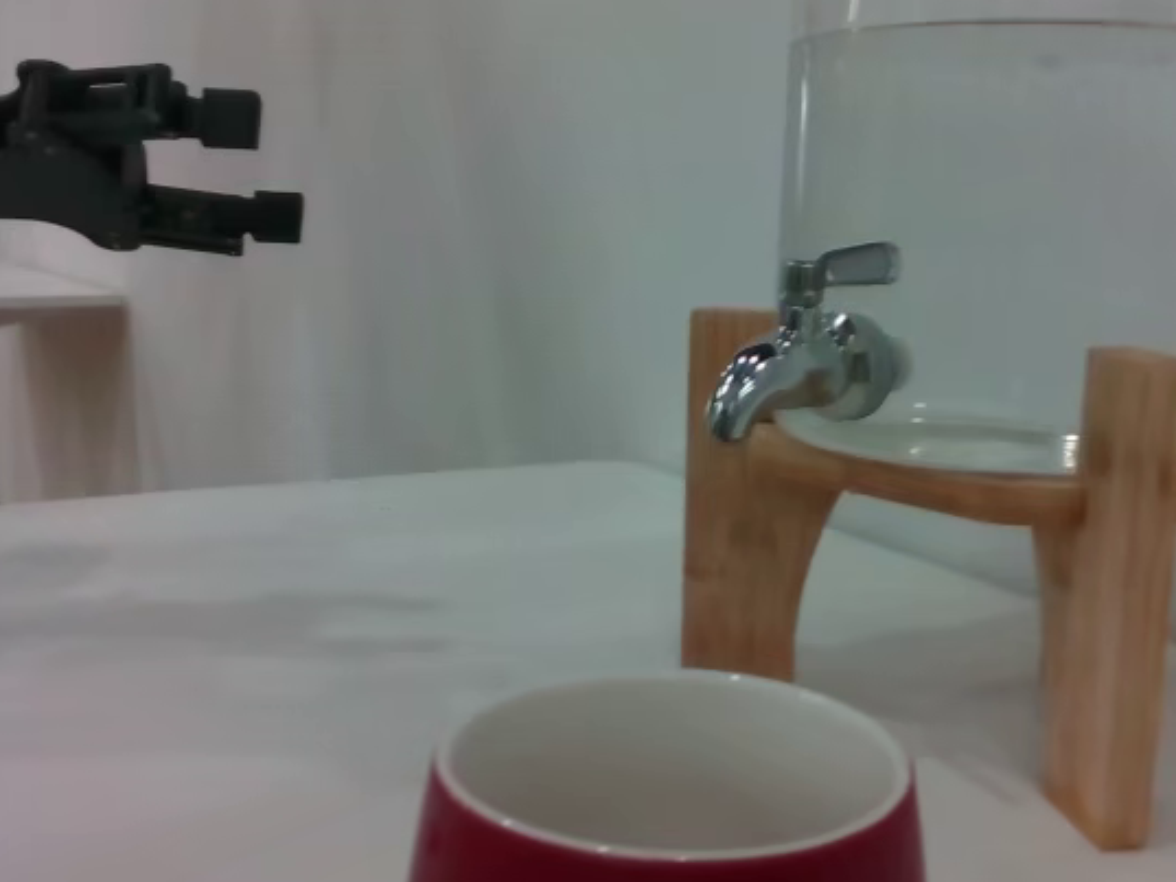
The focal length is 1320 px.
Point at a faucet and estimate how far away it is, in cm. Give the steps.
Position in the image: (828, 362)
Edges: (789, 262), (815, 406)
Apparent size = sqrt((815 - 789)**2 + (406 - 262)**2) = 146 px
Real size ~ 4.5 cm
Depth = focal length * real size / apparent size = 1320 * 4.5 / 146 = 40.7 cm
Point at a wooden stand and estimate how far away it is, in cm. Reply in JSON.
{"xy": [761, 497], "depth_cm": 49.7}
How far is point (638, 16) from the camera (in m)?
0.92
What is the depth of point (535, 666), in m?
0.55
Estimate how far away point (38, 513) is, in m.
0.77
